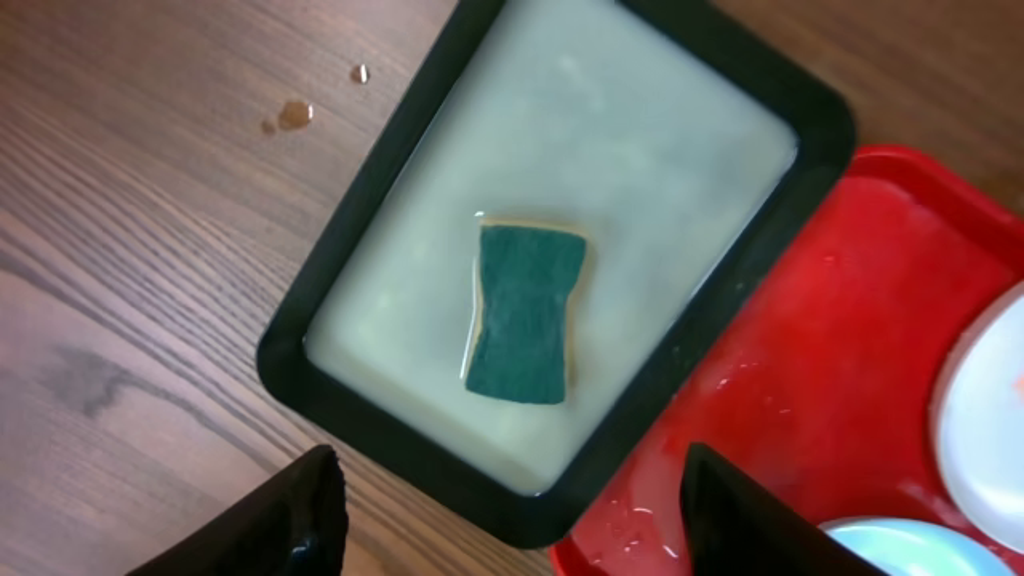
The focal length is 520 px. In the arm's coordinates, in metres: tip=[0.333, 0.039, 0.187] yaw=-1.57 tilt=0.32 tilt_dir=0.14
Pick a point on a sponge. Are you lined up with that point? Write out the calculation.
Sponge: pixel (532, 255)
Where the gripper would land: (527, 311)
Gap right in the picture ≈ 0.002 m
Gap up in the picture ≈ 0.028 m
Picture right, in the arm's axes = (cos(yaw), sin(yaw)) = (cos(-1.57), sin(-1.57)) = (0.001, -1.000)
Picture up, in the arm's axes = (-sin(yaw), cos(yaw)) = (1.000, 0.001)
Move = gap right × picture right + gap up × picture up = 0.002 × (0.001, -1.000) + 0.028 × (1.000, 0.001) = (0.028, -0.002) m
Goal = tip + move = (0.333, 0.039) + (0.028, -0.002) = (0.361, 0.037) m
Length of the move = √(0.028² + (-0.002)²) = 0.028 m
Lined up (within 0.02 m)? 0.028 ≥ 0.02, so no
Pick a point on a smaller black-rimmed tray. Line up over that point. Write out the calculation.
Smaller black-rimmed tray: pixel (528, 520)
Where the gripper would land: (527, 311)
Gap right in the picture ≈ 0.002 m
Gap up in the picture ≈ -0.120 m
Picture right, in the arm's axes = (cos(yaw), sin(yaw)) = (cos(-1.57), sin(-1.57)) = (0.001, -1.000)
Picture up, in the arm's axes = (-sin(yaw), cos(yaw)) = (1.000, 0.001)
Move = gap right × picture right + gap up × picture up = 0.002 × (0.001, -1.000) + (-0.120) × (1.000, 0.001) = (-0.120, -0.002) m
Goal = tip + move = (0.333, 0.039) + (-0.120, -0.002) = (0.213, 0.037) m
Length of the move = √((-0.120)² + (-0.002)²) = 0.120 m
Lined up to begin with (within 0.02 m)? 0.120 ≥ 0.02, so no
